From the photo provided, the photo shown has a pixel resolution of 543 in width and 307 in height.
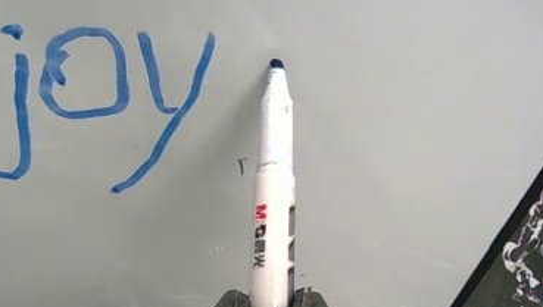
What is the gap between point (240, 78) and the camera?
0.550 ft

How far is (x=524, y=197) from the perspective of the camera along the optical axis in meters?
0.218

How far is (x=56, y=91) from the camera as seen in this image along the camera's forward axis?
165 millimetres

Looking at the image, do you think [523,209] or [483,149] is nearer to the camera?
[483,149]

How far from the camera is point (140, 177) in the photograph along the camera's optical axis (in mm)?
190

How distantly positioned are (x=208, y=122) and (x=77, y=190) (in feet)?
0.153

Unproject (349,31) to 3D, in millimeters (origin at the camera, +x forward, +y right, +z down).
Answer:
(161, 19, -30)

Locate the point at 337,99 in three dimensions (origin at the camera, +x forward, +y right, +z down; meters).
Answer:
(0.176, 0.018, -0.014)

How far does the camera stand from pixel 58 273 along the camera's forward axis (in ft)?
0.725

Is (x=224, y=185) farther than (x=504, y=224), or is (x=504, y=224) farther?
(x=504, y=224)

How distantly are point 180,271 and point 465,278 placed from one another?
0.116 m

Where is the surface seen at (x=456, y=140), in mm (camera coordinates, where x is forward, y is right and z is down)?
(193, 56, -4)

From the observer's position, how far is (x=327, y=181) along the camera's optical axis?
20.0cm

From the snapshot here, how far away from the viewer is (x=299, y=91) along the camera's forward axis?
0.173 m

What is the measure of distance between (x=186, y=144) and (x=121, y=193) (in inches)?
1.10

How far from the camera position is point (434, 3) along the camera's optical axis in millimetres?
159

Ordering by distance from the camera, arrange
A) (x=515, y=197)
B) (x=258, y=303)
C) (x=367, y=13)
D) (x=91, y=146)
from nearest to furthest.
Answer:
(x=258, y=303), (x=367, y=13), (x=91, y=146), (x=515, y=197)

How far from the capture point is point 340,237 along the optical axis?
0.224 meters

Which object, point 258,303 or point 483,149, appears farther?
point 483,149

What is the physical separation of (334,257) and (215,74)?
0.096 metres

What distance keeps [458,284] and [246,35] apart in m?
0.153

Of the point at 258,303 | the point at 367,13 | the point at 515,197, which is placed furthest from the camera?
the point at 515,197

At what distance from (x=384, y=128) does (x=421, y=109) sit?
0.038ft
